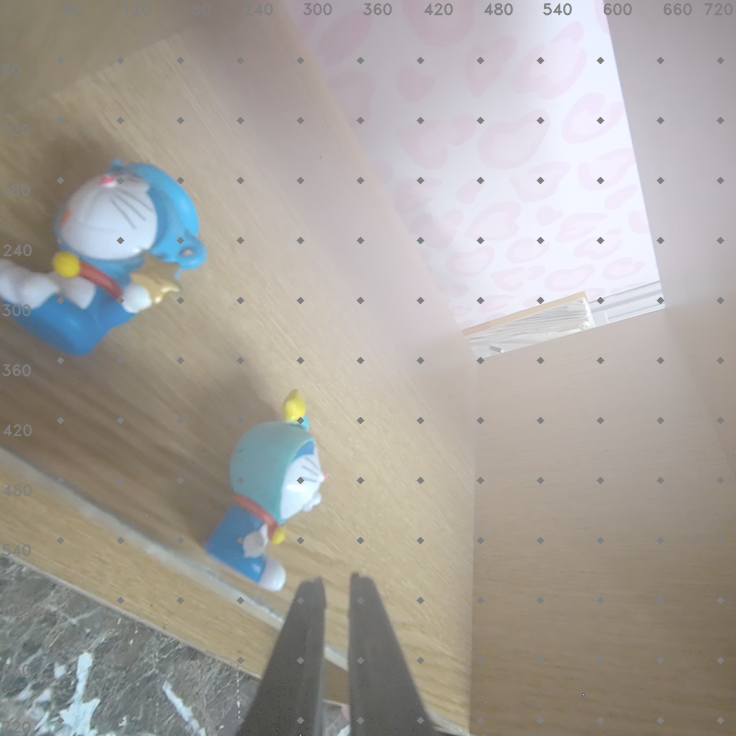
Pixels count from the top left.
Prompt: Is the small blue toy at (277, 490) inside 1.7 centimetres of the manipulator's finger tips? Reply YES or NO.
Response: NO

